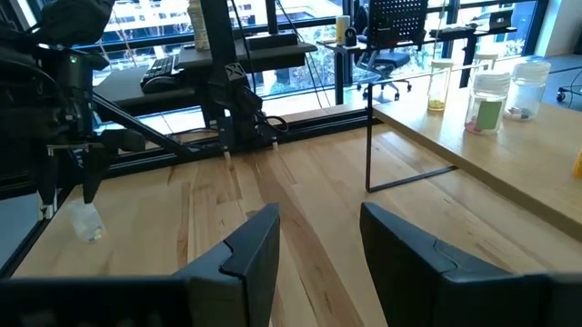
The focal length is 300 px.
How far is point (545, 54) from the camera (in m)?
4.055
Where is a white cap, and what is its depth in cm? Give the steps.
Position in the image: (492, 82)
Endpoints: (474, 79), (510, 84)
Size in pixels = sqrt((510 - 474)^2 + (84 - 79)^2) = 36 px
Actual size ≈ 3.5 cm
Depth = focal length * actual size / size in pixels = 300 * 3.5 / 36 = 29.2 cm
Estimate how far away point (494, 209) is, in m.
0.428
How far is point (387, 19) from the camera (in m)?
2.124
